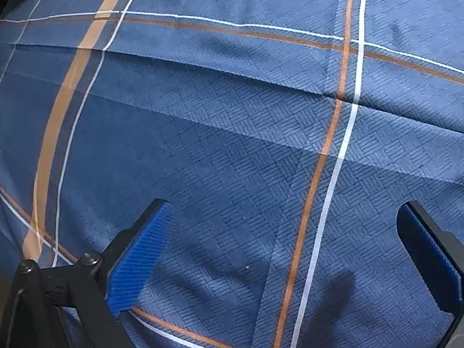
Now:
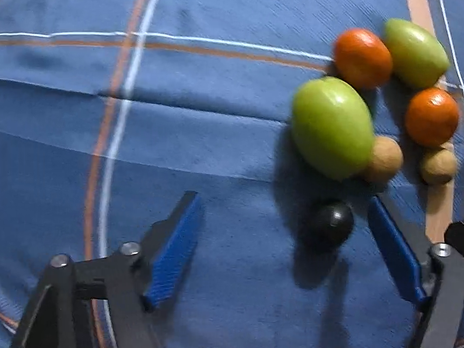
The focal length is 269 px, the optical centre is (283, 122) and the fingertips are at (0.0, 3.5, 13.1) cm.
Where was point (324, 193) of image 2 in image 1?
out of view
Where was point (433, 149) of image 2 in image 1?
out of view
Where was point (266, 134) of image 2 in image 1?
out of view
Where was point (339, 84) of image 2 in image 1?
out of view
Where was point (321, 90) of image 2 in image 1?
out of view
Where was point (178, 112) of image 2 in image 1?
[402, 121]
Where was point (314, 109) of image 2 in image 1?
out of view
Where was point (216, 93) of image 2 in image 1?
[434, 108]
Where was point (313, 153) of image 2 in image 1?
out of view
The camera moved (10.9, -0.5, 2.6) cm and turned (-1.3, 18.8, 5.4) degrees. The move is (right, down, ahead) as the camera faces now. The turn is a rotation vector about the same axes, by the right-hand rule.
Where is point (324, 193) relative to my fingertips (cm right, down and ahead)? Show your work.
Match in image 1: out of view, so can't triangulate
Estimated depth ≈ 14.0 cm
Right of the camera ≈ 2.3 cm
Down from the camera ≈ 3.8 cm
Offset = (right, down, depth) - fingertips = (2.3, 3.8, 14.0) - (0.0, 3.5, 13.1) = (2.3, 0.3, 0.9) cm
Between the fingers? maybe
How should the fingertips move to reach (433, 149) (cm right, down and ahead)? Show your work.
Match in image 1: out of view, so can't triangulate
Estimated depth ≈ 14.8 cm
Right of the camera ≈ 9.4 cm
Down from the camera ≈ 1.7 cm
Offset = (right, down, depth) - fingertips = (9.4, 1.7, 14.8) - (0.0, 3.5, 13.1) = (9.4, -1.8, 1.7) cm
Between the fingers? no
